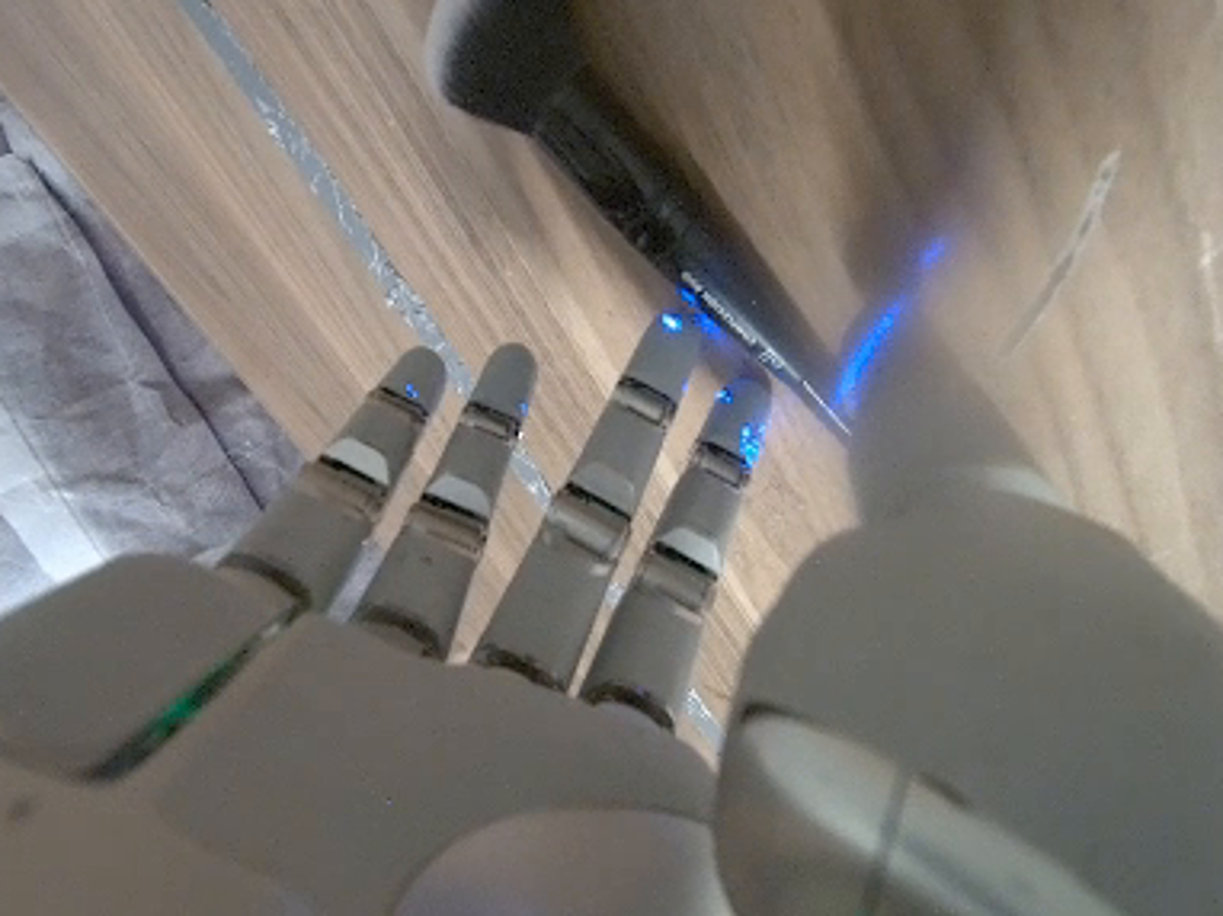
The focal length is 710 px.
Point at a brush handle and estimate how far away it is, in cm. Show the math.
Location: (664, 216)
Edge pixels: (554, 99), (825, 385)
Span in pixels = √((825 − 554)² + (385 − 99)²) = 394 px
True span ≈ 8.3 cm
Depth = focal length × true span ÷ span in pixels = 710 × 8.3 ÷ 394 = 15.0 cm
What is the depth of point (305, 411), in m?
0.429
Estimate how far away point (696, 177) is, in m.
0.151
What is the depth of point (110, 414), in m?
0.430
